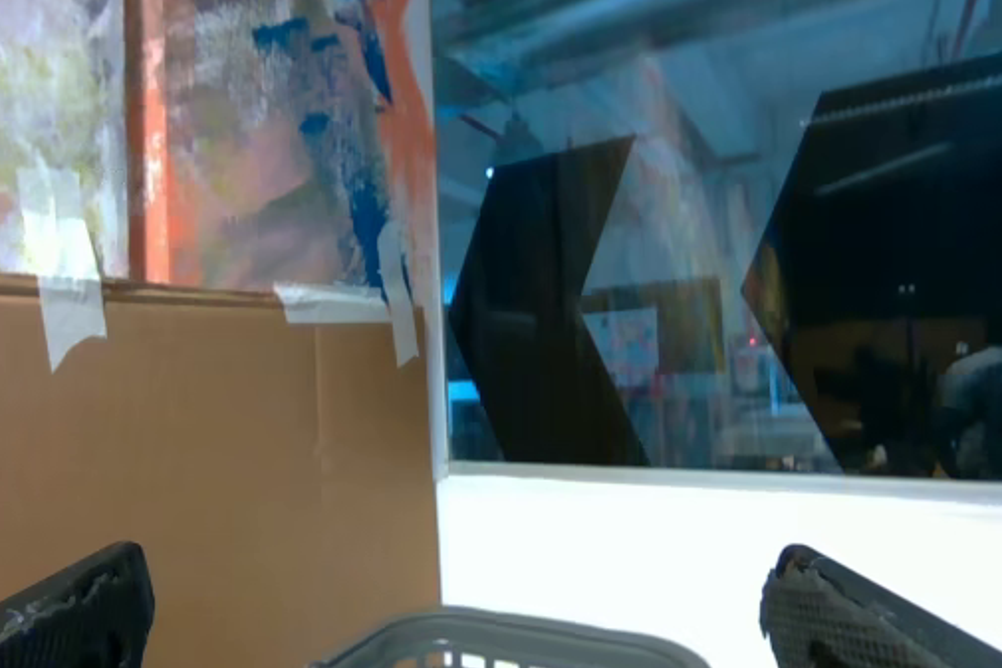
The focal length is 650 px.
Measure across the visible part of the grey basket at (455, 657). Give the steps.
Real span ~ 29.0 cm
Edges: (336, 658), (699, 658)
Span in the image = 699 - 336 = 363 px
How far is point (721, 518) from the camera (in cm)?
71.6
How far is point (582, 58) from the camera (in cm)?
82.7
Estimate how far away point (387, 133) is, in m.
0.864
